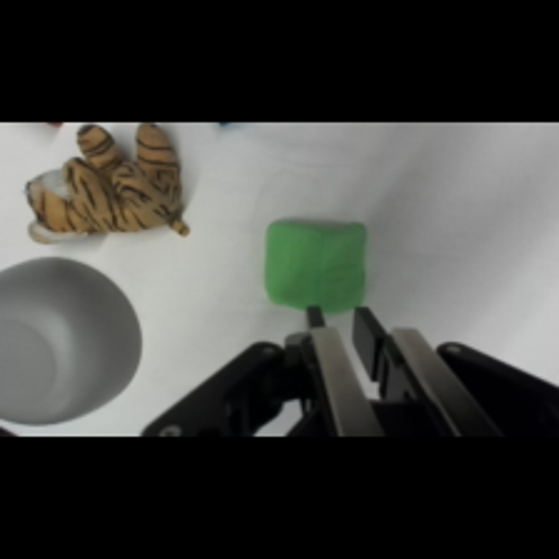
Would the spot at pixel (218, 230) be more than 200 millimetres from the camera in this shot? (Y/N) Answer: Y
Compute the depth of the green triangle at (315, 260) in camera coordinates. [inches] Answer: Estimated at 11.1 inches.
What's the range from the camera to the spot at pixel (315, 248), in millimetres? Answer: Somewhere near 280 millimetres.
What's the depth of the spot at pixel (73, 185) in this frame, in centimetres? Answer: I'd say 22.6 centimetres.
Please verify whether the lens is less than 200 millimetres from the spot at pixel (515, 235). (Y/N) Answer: N
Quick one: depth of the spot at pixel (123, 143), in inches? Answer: That's 11.5 inches.
